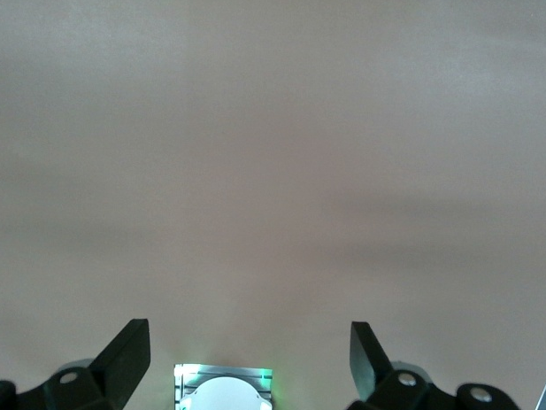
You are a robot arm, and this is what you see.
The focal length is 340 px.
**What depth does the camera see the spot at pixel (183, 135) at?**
About 54.7 centimetres

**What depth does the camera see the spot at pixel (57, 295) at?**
About 62.3 centimetres

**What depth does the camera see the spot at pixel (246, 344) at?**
About 66.1 centimetres

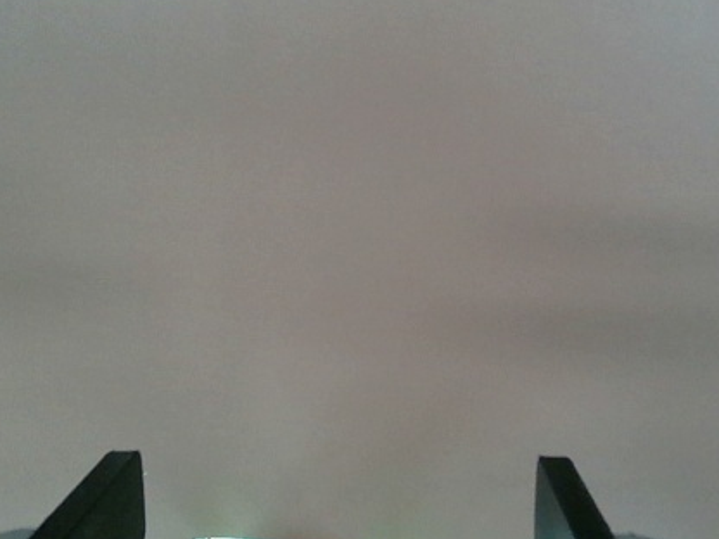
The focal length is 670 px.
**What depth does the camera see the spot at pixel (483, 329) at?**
About 61.1 centimetres

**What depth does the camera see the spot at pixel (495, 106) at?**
About 54.3 centimetres

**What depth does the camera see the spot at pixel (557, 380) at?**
About 62.7 centimetres

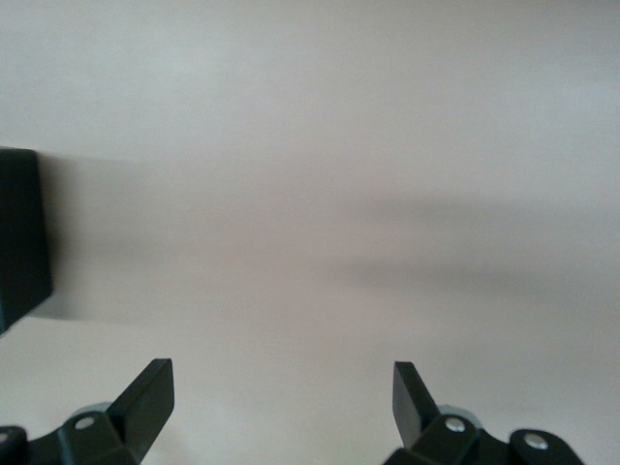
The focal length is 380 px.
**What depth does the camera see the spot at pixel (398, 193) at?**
About 50.0 centimetres

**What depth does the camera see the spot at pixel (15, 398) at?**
About 61.8 centimetres

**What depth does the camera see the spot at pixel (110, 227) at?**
About 53.3 centimetres

